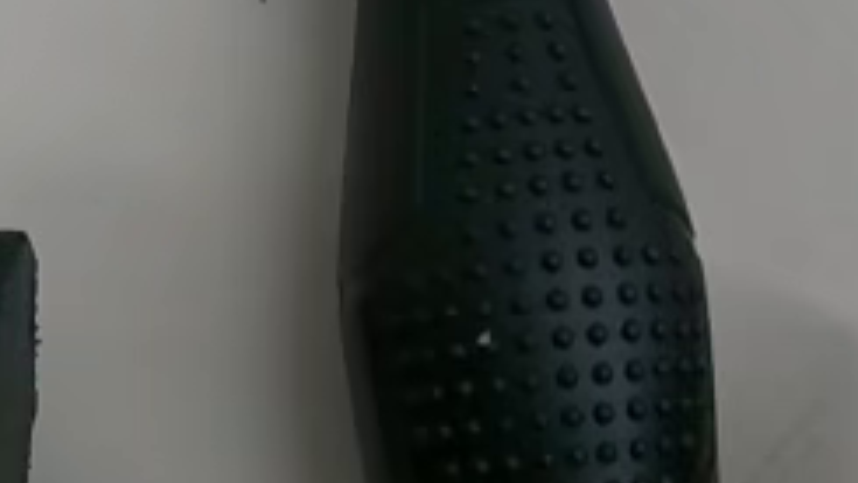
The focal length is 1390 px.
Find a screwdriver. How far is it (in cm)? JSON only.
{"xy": [523, 292], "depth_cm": 9.5}
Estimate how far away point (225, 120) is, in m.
0.111
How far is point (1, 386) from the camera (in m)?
0.088
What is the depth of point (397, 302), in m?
0.097
